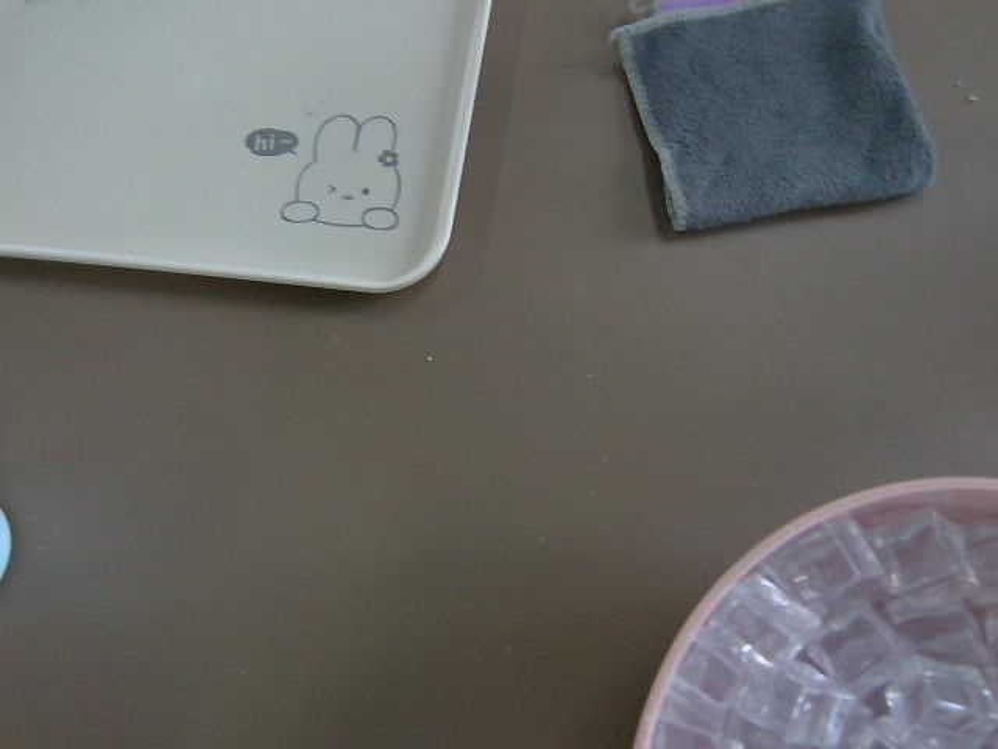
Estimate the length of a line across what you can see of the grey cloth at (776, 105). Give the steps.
True span ≈ 12.2 cm
Edges: (644, 127), (905, 84)
Span in pixels = √((905 - 644)² + (127 - 84)²) = 265 px
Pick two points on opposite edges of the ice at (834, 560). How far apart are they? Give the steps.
True span ≈ 3.0 cm
Edges: (785, 589), (867, 543)
Span in pixels = √((867 - 785)² + (589 - 543)²) = 94 px
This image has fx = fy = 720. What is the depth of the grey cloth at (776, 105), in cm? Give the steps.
Depth = focal length · true span / span in pixels = 720 · 12.2 / 265 = 33.1 cm
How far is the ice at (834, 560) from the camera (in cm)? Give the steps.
Depth = focal length · true span / span in pixels = 720 · 3.0 / 94 = 23.0 cm
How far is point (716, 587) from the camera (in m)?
0.21
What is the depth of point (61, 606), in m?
0.32
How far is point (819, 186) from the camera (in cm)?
33.1
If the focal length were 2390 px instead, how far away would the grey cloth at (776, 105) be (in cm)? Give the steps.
Depth = focal length · true span / span in pixels = 2390 · 12.2 / 265 = 110.0 cm
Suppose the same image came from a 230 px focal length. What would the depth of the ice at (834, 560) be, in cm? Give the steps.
Depth = focal length · true span / span in pixels = 230 · 3.0 / 94 = 7.3 cm
